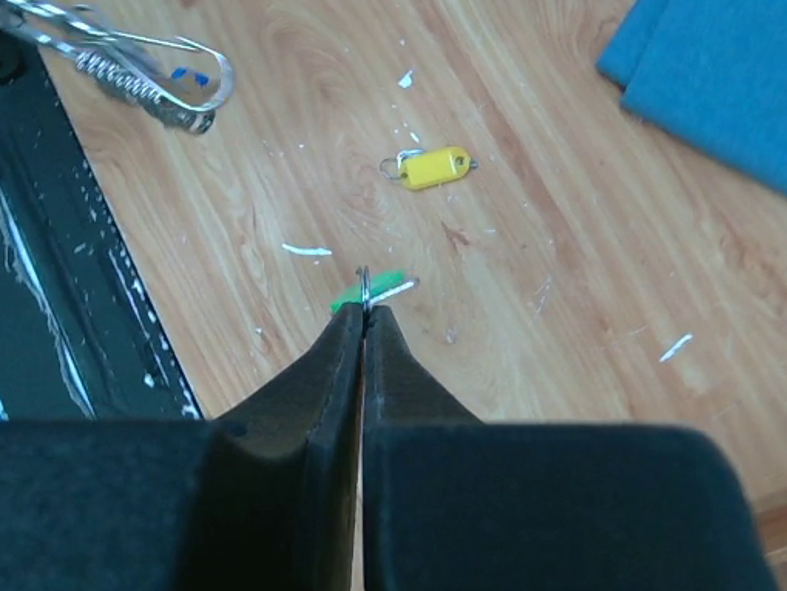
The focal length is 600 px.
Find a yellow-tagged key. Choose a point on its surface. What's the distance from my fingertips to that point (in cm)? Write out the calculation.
Where the fingertips would meet: at (365, 320), depth ~ 14.9 cm
Yellow-tagged key: at (422, 168), depth ~ 40.6 cm
Ahead = object depth - fingertip depth = 40.6 - 14.9 = 25.7 cm
Right of the fingertips ~ 2.7 cm
Down from the fingertips ~ -6.8 cm
Straight-line distance = sqrt(ahead**2 + right**2 + down**2) = sqrt(25.7**2 + 2.7**2 + (-6.8)**2) = 26.7 cm
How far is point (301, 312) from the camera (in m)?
0.40
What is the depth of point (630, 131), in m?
0.41
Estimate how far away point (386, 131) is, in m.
0.42
